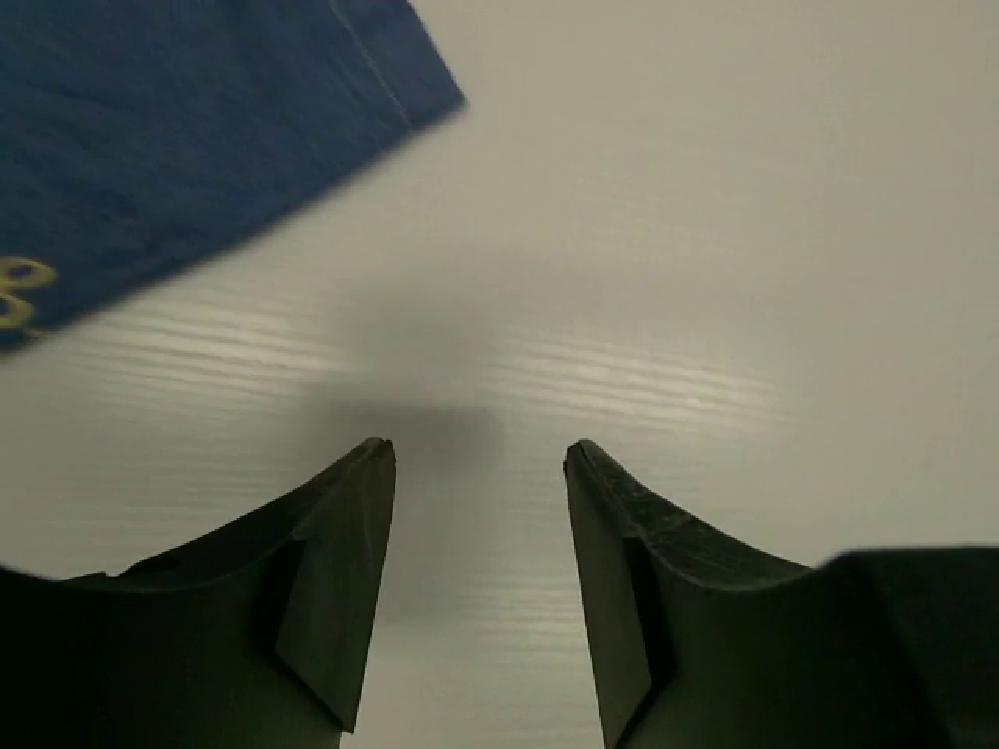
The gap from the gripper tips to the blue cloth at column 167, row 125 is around 0.117 metres.
